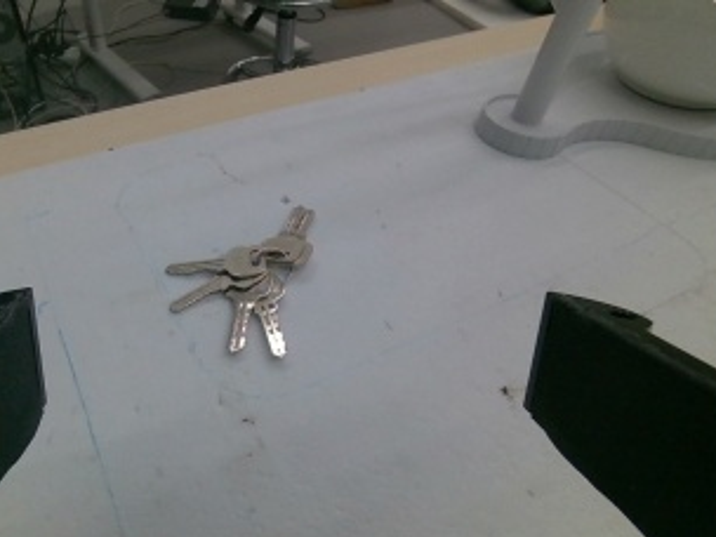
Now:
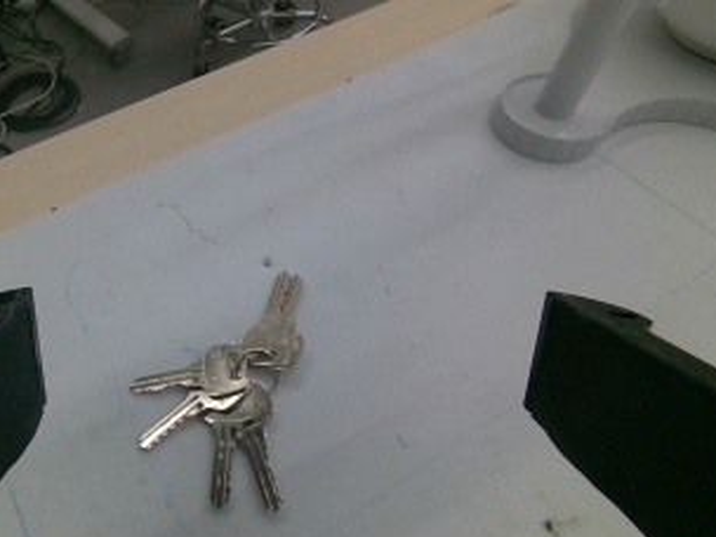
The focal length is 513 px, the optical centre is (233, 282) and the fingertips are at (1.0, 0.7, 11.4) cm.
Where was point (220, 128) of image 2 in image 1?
[251, 113]
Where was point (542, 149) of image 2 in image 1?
[516, 145]
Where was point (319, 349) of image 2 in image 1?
[324, 260]
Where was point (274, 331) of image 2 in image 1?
[289, 240]
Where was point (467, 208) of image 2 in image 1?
[453, 180]
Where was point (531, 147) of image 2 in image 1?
[506, 142]
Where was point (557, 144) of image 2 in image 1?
[527, 140]
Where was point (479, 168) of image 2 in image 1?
[464, 156]
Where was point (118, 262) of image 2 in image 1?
[162, 188]
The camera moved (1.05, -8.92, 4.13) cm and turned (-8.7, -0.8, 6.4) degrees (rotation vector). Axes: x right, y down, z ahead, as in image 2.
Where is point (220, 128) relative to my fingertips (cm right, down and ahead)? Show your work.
Match in image 1: (251, 113)
Lens distortion: small
With the camera's turn undone = (251, 113) rotated by (8.7, 0.8, -6.4) degrees = (235, 20)
Parallax in y = 20 − 128 = -108 px
Pixels from centre = 20 − 282 = -262 px
Depth = (focal length × move down − pixels from centre × move ahead) / parallax = (513 × (-8.92) − (-262) × 4.13) / (-108) = (-4575.96 − (-1082.06)) / (-108) = -3493.9 / (-108) = 32.4 cm
Right of the camera = (x − centre x) × depth / focal length = (220 − 233) × 32.4 / 513 = -0.8 cm
Down from the camera = (y − centre y) × depth / focal length = (128 − 282) × 32.4 / 513 = -9.7 cm
Offset = (right, down, depth) − fingertips = (-0.8, -9.7, 32.4) − (1.0, 0.7, 11.4) = (-1.8, -10.4, 21.0) cm
Would the fingertips close on that exact spot? no
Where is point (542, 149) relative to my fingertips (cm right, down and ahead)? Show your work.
Match in image 1: (516, 145)
Lens distortion: small
With the camera's turn undone = (516, 145) rotated by (8.7, 0.8, -6.4) degrees = (520, 22)
Parallax in y = 22 − 149 = -127 px
Pixels from centre = 22 − 282 = -260 px
Depth = (focal length × move down − pixels from centre × move ahead) / parallax = (513 × (-8.92) − (-260) × 4.13) / (-127) = (-4575.96 − (-1073.8)) / (-127) = -3502.16 / (-127) = 27.6 cm
Right of the camera ≈ 16.8 cm
Down from the camera ≈ -7.2 cm
Offset = (right, down, depth) − fingertips = (16.8, -7.2, 27.6) − (1.0, 0.7, 11.4) = (15.8, -7.9, 16.2) cm
Would the fingertips close on that exact spot? no
